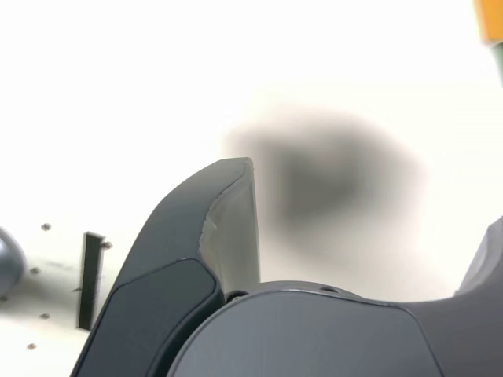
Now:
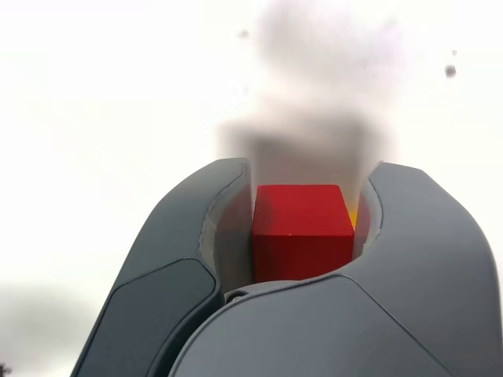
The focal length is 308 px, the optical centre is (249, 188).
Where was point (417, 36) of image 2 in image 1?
out of view
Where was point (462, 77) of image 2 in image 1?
out of view
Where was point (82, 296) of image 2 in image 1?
[200, 129]
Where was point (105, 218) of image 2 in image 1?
[243, 11]
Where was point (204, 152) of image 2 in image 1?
out of view
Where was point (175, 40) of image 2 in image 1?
out of view
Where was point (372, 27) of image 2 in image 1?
out of view
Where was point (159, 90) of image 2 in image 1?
out of view
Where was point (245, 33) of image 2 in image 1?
out of view
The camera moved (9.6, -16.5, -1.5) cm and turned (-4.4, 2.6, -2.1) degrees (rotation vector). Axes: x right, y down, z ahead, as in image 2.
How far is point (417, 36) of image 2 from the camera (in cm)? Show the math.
Match in image 1: out of view, so can't triangulate
Depth ≈ 15.4 cm
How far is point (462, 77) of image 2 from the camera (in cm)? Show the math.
Match in image 1: out of view, so can't triangulate
Depth ≈ 16.2 cm
